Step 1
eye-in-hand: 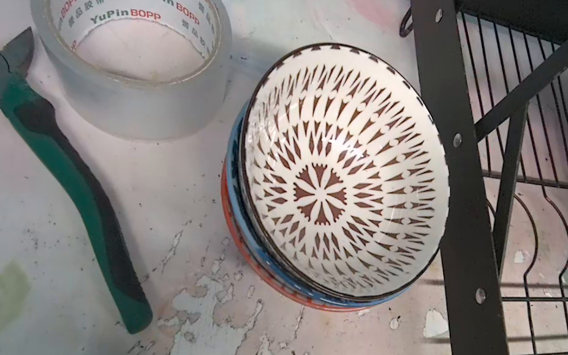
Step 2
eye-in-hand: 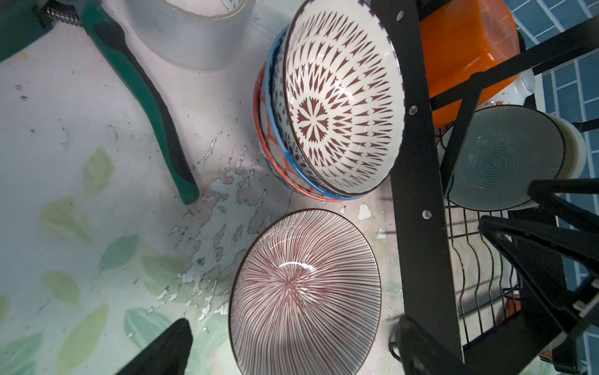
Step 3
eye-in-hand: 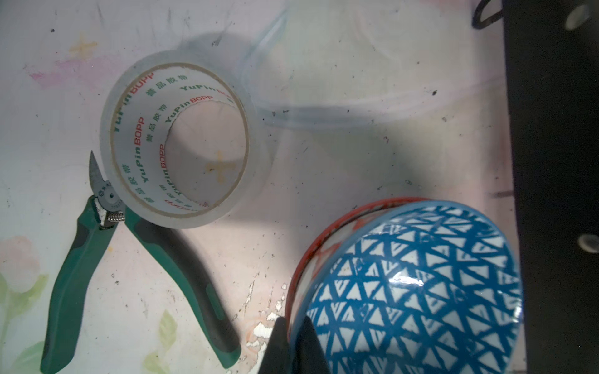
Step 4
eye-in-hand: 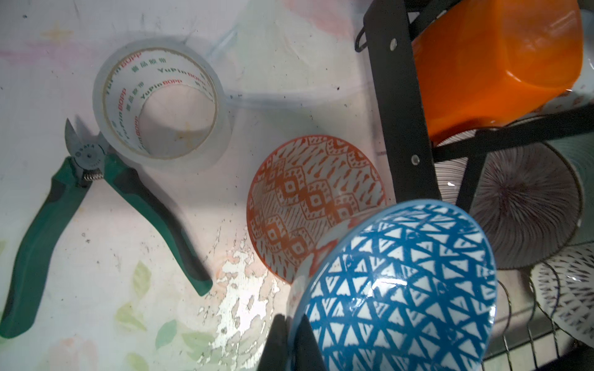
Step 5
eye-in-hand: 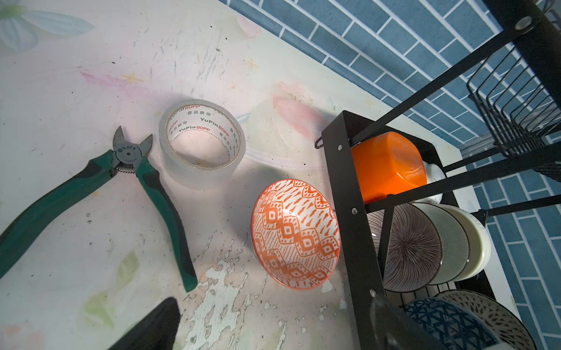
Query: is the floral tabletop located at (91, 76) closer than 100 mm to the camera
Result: no
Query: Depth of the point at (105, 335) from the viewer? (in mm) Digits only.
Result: 169
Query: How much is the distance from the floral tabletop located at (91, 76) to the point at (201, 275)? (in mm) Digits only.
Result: 256
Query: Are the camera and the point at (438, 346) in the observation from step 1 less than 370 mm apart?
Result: yes
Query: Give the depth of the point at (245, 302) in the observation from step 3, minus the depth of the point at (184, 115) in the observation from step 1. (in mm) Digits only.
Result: -93
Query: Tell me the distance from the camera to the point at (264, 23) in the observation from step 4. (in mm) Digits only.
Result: 220
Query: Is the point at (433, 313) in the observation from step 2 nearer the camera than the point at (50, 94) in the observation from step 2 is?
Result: no
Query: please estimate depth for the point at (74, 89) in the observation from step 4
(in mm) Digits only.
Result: 189
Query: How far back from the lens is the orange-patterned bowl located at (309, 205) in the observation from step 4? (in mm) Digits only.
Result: 216
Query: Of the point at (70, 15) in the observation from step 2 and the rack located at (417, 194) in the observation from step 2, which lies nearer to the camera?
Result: point at (70, 15) in the observation from step 2
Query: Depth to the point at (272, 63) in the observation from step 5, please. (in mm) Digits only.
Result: 392
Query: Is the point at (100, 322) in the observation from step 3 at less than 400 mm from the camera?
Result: yes
